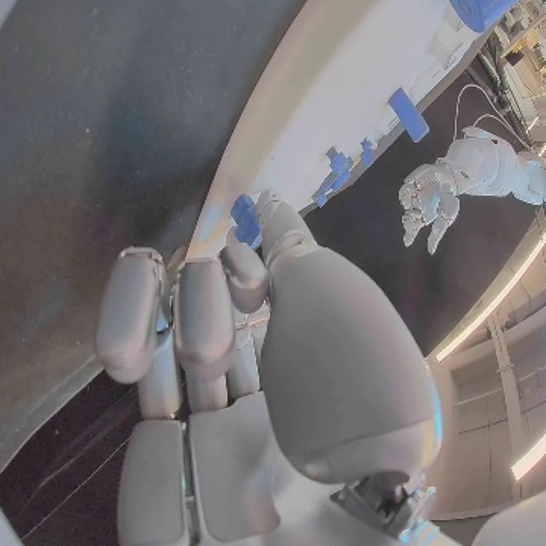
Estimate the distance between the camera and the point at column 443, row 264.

103.1cm

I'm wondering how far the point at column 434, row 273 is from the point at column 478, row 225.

41.6cm

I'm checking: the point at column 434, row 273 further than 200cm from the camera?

No

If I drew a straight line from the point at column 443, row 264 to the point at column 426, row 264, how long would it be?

12.2cm

